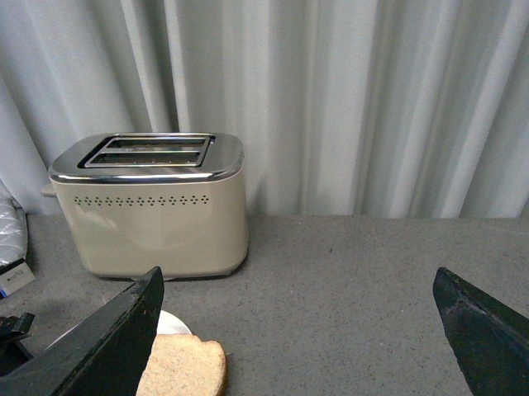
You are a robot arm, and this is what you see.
whats the distance gripper tips -> the bread
(in inches) No need to be exact. Answer in a sentence. -> The gap from the gripper tips to the bread is around 12 inches.
Give the lateral move that would center the gripper on the toaster. (in inches) No need to be exact. Answer in a sentence. -> Taken left-right from the claw, the toaster is located 6 inches to the left.
How far must you still advance to be level with the toaster? (in inches) No need to be exact. Answer in a sentence. -> The along-axis distance from the fingertips to the toaster works out to 11 inches.
